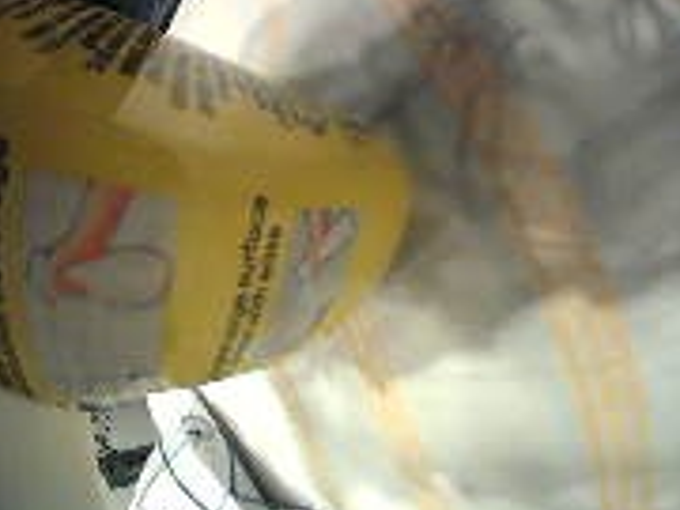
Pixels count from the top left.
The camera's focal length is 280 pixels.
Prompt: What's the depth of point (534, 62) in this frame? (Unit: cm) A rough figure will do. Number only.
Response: 5

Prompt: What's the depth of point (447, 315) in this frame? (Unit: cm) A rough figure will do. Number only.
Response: 7

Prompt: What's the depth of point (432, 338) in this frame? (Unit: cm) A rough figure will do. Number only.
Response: 7

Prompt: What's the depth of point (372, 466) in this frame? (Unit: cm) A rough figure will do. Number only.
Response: 9

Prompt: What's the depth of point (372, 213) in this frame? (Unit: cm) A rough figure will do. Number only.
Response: 6

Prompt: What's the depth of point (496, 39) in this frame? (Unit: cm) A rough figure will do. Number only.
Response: 5

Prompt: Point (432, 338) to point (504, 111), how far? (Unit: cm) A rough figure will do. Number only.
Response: 6

